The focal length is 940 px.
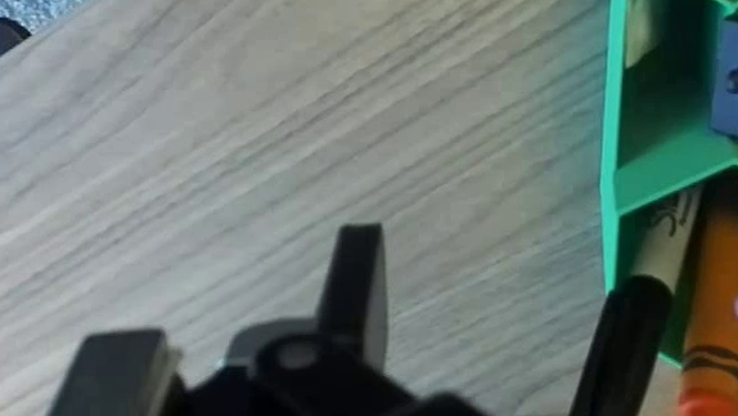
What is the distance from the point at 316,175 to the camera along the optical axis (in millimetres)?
328

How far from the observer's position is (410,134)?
31.3 centimetres

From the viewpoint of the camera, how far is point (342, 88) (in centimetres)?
31.2

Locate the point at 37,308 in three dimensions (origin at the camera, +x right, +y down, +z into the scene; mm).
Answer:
(-125, 38, 379)

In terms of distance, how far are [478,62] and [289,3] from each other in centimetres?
6.4

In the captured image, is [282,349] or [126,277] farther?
[126,277]

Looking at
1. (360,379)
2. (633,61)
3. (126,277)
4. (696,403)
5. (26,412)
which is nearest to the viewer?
(360,379)

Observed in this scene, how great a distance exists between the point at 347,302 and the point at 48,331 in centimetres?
28.0

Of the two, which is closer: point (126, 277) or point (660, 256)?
point (660, 256)

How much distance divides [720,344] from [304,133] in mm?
160

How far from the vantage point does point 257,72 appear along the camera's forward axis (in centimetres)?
31.7

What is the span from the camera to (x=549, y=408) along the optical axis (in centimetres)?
34.5

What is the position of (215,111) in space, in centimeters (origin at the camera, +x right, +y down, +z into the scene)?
(-5.2, -3.3, 32.7)

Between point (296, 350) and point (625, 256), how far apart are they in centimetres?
14.0

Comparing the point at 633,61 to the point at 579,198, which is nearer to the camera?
the point at 633,61

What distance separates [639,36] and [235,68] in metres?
0.138

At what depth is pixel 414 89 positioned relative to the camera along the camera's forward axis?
30.7cm

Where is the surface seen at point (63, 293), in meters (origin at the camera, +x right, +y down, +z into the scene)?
(-0.114, 0.031, 0.373)

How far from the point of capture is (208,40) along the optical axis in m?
0.317

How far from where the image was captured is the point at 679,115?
0.791ft

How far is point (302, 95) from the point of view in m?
0.317

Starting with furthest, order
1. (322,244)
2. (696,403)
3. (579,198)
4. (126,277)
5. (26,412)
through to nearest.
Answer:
(26,412)
(126,277)
(322,244)
(579,198)
(696,403)

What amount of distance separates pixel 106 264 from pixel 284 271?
2.69 inches
